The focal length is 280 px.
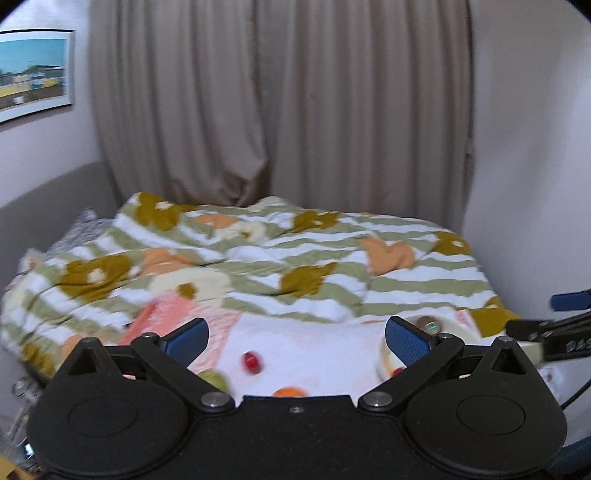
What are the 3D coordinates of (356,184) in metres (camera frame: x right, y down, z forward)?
(0.326, -0.397, 1.449)

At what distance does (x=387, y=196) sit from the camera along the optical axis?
1.465 metres

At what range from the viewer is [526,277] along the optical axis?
2.518ft

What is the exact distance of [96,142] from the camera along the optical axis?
1290mm

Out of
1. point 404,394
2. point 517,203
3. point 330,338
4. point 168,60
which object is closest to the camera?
point 404,394

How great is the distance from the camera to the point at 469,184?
3.945 feet

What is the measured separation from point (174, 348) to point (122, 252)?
113.4cm

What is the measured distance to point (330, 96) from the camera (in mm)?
1205

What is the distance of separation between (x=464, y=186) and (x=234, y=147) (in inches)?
47.87

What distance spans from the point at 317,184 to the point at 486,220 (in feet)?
3.026

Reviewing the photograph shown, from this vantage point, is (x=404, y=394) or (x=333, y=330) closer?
(x=404, y=394)

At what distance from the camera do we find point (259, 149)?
4.220 feet

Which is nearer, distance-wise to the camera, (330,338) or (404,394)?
(404,394)

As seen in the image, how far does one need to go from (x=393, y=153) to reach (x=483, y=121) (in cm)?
52.8

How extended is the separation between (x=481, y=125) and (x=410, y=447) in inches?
57.64

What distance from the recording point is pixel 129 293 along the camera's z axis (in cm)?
82.1

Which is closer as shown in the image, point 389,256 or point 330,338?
point 330,338

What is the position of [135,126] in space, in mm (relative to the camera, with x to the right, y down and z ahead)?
(-937, -764, 1274)

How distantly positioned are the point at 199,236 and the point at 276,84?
0.852 m

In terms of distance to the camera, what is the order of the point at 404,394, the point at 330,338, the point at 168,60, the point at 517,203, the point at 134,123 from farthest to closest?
the point at 134,123 → the point at 168,60 → the point at 517,203 → the point at 330,338 → the point at 404,394

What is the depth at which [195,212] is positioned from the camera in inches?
49.14

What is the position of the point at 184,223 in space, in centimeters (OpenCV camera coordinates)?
(-47.8, -14.4, 109.9)

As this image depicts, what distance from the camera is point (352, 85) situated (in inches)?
45.79
